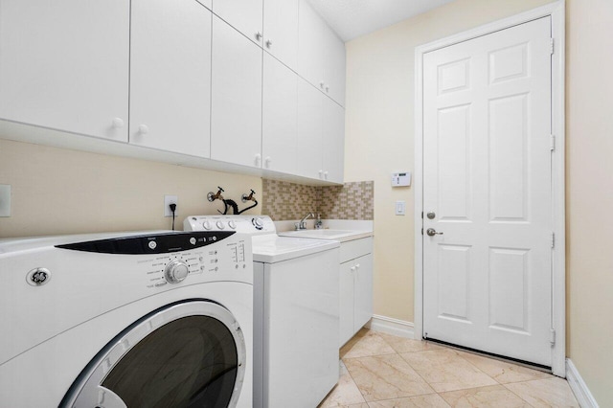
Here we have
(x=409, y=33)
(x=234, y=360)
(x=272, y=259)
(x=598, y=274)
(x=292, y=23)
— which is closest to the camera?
(x=234, y=360)

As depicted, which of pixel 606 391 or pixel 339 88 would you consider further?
pixel 339 88

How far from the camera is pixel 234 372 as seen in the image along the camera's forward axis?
94 cm

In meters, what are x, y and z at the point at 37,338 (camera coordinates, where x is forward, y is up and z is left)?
(0.51, -0.25, 0.50)

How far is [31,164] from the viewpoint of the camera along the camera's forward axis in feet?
3.45

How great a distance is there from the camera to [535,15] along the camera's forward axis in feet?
6.16

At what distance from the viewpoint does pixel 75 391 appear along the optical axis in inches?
22.1

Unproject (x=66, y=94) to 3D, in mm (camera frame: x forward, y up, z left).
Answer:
(882, 352, 771)

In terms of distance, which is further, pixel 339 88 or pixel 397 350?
pixel 339 88

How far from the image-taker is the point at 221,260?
888 millimetres

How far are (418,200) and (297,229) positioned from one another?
1.06 meters

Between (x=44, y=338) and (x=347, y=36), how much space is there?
2.93 meters

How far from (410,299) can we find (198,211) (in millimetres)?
1831

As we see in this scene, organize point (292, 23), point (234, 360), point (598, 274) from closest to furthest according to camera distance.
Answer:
point (234, 360)
point (598, 274)
point (292, 23)

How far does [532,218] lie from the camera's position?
1.89 m

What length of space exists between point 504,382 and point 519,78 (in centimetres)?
204

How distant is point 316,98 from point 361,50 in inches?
33.0

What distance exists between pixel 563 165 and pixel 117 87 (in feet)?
8.21

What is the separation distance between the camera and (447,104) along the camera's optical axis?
220 centimetres

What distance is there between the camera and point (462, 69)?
215 cm

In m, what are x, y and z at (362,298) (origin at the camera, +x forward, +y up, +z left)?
(2.27, -0.78, -0.46)

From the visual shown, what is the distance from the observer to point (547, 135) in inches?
72.7
